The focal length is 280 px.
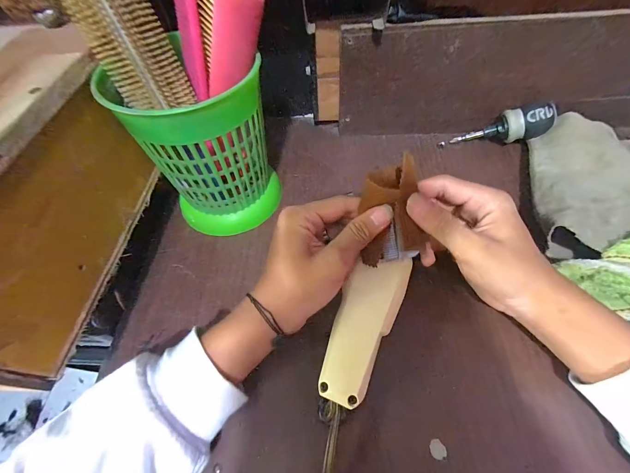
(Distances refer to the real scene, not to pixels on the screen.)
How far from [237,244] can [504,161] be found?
1.114 feet

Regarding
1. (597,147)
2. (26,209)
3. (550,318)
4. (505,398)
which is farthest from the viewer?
(597,147)

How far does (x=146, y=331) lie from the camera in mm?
248

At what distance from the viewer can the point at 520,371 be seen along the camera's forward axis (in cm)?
22.3

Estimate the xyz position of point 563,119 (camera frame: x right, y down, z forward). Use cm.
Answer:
(28.9, -13.5, 32.3)

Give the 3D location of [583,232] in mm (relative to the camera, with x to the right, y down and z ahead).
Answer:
(234, -4, 243)

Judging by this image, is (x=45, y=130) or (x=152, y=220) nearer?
(x=45, y=130)

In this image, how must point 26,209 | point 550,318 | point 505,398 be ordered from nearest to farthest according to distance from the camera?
point 26,209 → point 550,318 → point 505,398

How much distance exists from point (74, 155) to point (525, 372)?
1.249 ft

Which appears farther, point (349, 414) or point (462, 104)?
point (462, 104)

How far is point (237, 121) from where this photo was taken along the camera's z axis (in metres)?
0.217

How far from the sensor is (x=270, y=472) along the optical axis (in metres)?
0.198

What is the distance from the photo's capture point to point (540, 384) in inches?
8.57

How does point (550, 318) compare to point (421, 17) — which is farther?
point (421, 17)

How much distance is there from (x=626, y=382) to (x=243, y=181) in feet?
1.073

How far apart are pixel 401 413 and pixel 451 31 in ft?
1.155

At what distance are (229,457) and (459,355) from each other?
0.195 meters

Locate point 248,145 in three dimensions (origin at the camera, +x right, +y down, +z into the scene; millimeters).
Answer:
(-59, -79, 243)

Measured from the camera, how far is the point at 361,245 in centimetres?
20.2

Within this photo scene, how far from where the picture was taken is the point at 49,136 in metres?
0.182

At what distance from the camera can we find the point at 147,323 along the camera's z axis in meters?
0.251

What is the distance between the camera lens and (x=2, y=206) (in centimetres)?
15.3

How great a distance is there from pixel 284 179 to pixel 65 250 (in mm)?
220
